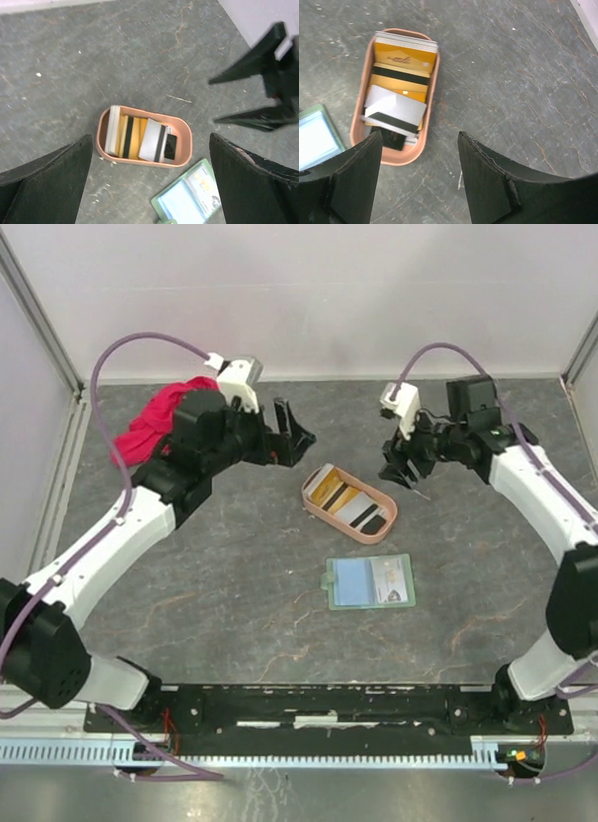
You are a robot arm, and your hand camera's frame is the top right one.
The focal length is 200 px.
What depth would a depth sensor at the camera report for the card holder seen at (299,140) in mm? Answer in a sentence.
The card holder seen at (299,140) is at a depth of 296 millimeters.
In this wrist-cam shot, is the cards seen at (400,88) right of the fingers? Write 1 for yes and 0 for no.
0
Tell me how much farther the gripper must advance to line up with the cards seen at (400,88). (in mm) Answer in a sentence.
To be level with the cards seen at (400,88), the gripper must still advance 137 millimeters.
